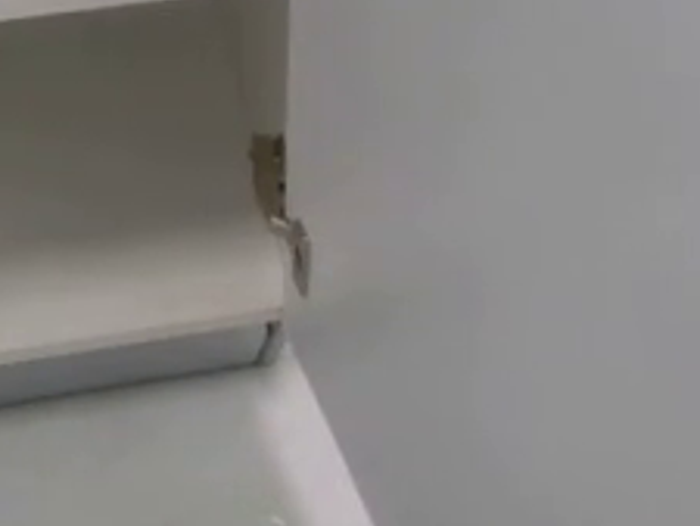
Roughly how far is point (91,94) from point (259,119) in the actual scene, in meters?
~0.144 meters
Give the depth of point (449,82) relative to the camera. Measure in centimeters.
~35.0 centimeters
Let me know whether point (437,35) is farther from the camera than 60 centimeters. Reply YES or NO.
NO
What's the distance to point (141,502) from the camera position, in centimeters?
~70.4 centimeters
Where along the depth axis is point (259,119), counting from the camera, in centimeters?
~70.3 centimeters
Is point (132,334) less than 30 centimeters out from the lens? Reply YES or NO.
NO
